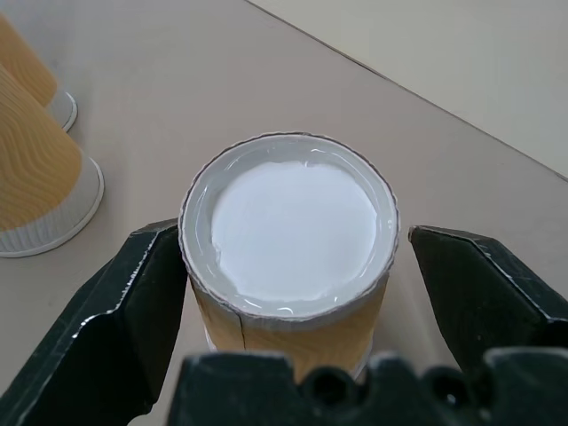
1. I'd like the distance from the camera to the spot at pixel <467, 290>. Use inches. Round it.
~3 in
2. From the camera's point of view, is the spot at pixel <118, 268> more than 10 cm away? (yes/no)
no
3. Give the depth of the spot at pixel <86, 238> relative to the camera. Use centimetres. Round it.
~17 cm
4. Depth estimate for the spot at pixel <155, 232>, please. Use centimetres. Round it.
~8 cm
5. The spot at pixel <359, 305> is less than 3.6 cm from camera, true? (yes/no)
no
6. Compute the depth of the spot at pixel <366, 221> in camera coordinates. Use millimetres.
~87 mm
